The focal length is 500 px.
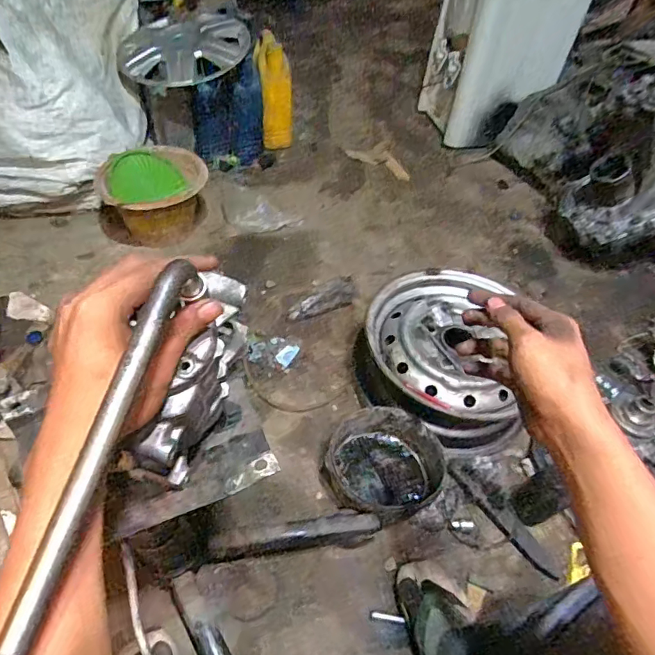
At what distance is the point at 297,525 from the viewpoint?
2.473ft

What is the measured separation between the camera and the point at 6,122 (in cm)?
109.0

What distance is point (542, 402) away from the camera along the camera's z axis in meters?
0.397

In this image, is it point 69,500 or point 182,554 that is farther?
point 182,554

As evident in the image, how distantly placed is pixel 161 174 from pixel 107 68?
320 mm

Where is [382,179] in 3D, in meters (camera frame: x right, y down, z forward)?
(0.158, -0.437, 1.495)

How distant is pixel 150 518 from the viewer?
0.406 metres

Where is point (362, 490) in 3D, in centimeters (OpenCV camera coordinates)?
(6.0, 28.9, 87.8)

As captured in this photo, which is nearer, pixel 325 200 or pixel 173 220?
pixel 173 220

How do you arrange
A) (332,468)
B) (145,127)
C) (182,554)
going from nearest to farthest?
(182,554), (332,468), (145,127)

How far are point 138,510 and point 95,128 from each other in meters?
1.044

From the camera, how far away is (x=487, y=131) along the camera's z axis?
1569 mm

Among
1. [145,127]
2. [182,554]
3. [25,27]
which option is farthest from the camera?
[145,127]

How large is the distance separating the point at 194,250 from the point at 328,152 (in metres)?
0.556

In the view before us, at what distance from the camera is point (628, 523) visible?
1.168 feet

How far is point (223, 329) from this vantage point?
48.0 cm

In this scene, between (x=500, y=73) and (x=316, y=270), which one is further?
(x=500, y=73)

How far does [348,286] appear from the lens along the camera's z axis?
1.216 meters

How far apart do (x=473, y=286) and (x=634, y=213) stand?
0.468 m

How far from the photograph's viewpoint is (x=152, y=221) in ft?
3.957

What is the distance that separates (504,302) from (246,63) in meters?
1.209

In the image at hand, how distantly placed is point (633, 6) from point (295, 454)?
1525 mm

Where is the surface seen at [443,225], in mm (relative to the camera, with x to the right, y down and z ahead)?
(325, -290, 1450)
